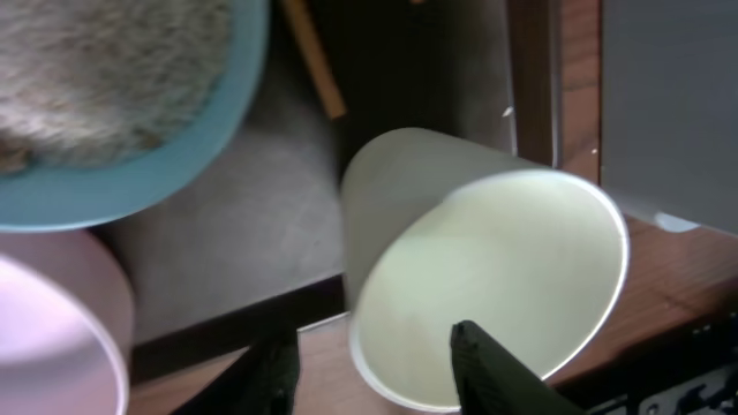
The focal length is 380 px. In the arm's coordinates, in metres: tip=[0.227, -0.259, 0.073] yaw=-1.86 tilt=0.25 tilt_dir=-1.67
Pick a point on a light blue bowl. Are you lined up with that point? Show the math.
Light blue bowl: at (54, 200)
Going straight down, the gripper lands at: (367, 340)
Offset right in the image ~ -0.079 m
Offset up in the image ~ 0.030 m
Image right, in the arm's axes = (cos(yaw), sin(yaw)) = (cos(-1.86), sin(-1.86)) = (-0.285, -0.958)
Image up, in the arm's axes = (-sin(yaw), cos(yaw)) = (0.958, -0.285)
Move = offset right * image right + offset up * image up = -0.079 * (-0.285, -0.958) + 0.030 * (0.958, -0.285) = (0.051, 0.067) m
Goal = tip + move = (0.227, -0.259) + (0.051, 0.067) = (0.278, -0.192) m
Length of the move = sqrt(0.051**2 + 0.067**2) = 0.084 m
Lined up (within 0.02 m)? 0.084 >= 0.02, so no
